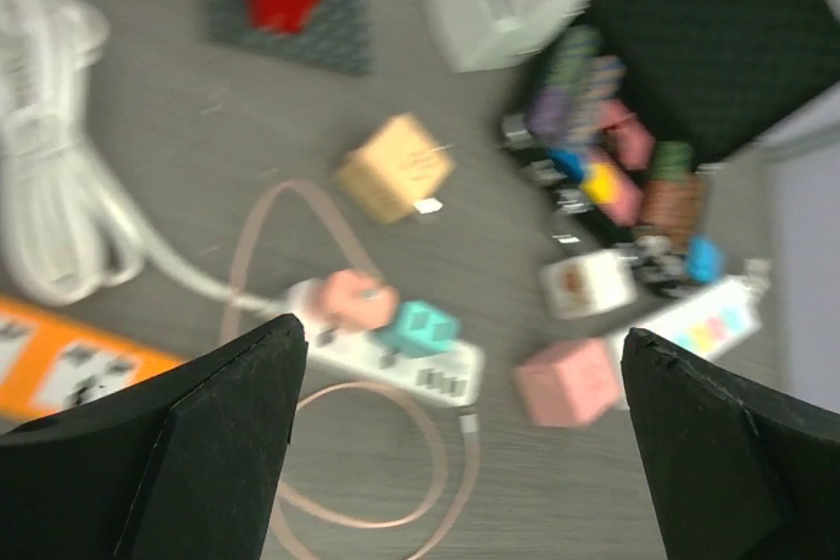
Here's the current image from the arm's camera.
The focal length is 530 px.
Which way does the orange power strip located at <39, 362> slide in the picture if it's pulled toward the white plastic power strip located at <441, 378>, left or right?
[a] right [b] left
a

Taking x to grow rightward, would the offset dx = x_centre - x_object for the orange power strip located at <39, 362> be negative or positive?
[a] positive [b] negative
a

Would an on-camera flash light the white plastic power strip located at <441, 378> more strongly than the orange power strip located at <39, 362>?
[a] yes [b] no
b

